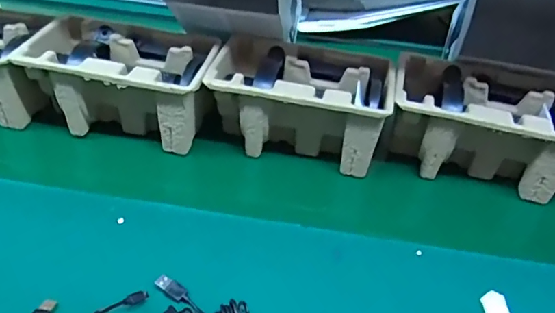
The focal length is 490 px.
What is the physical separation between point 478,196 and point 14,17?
0.674 metres

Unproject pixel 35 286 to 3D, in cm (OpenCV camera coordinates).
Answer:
(-24.6, 13.2, 49.5)

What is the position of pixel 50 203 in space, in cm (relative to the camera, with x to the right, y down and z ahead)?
(-25.2, 5.2, 54.2)

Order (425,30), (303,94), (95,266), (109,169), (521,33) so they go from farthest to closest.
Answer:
(425,30), (521,33), (109,169), (303,94), (95,266)

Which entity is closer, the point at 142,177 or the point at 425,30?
the point at 142,177

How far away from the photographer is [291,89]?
1.913ft

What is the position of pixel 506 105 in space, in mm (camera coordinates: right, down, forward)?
(297, -67, 642)

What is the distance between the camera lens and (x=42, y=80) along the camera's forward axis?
1.992 feet

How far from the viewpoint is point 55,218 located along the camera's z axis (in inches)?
21.02

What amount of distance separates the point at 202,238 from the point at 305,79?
9.94 inches

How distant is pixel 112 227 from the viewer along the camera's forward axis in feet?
1.737

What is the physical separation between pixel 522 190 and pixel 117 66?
51.9cm

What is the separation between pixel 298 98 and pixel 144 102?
206 mm

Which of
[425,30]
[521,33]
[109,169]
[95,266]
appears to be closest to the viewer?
[95,266]

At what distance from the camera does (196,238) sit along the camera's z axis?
1.747ft

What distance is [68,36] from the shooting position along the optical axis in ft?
2.200

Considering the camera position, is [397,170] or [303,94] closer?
[303,94]

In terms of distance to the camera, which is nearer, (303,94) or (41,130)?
(303,94)

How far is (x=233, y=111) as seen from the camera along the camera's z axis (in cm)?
61.5

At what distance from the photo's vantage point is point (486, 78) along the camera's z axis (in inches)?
25.83

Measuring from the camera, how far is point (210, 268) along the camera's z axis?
534 mm

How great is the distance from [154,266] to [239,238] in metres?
0.096

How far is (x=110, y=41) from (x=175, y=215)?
26.8cm
